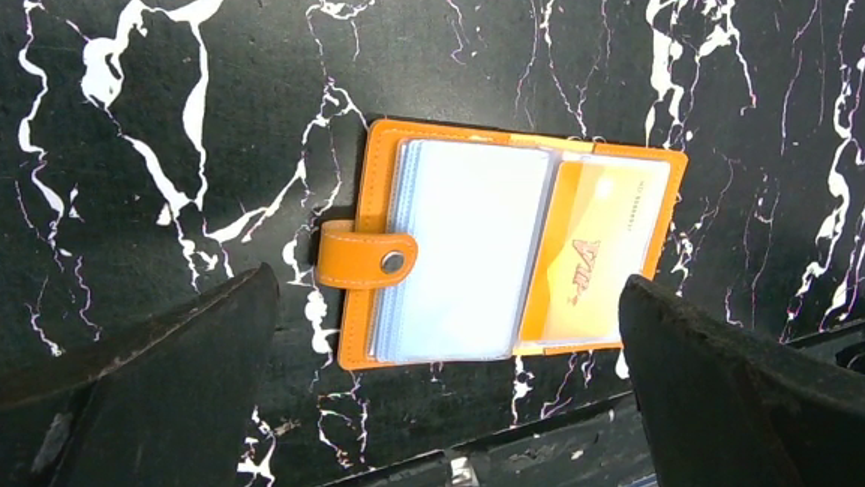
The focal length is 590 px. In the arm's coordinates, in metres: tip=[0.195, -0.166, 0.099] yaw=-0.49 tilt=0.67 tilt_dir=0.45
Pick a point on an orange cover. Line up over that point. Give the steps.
Orange cover: pixel (564, 216)
Spot straight below the gripper: (357, 195)
Error right in the image ≈ 0.089 m
Error up in the image ≈ -0.020 m
Image right, in the arm's axes = (cos(yaw), sin(yaw)) = (cos(-0.49), sin(-0.49)) = (0.882, -0.471)
Image up, in the arm's axes = (-sin(yaw), cos(yaw)) = (0.471, 0.882)
Move = error right * image right + error up * image up = 0.089 * (0.882, -0.471) + (-0.020) * (0.471, 0.882) = (0.069, -0.060) m
New position = tip + move = (0.195, -0.166) + (0.069, -0.060) = (0.264, -0.226) m
Length of the move = sqrt(0.069^2 + (-0.060)^2) = 0.091 m
Lined up before the move (within 0.02 m)? 0.091 >= 0.02, so no
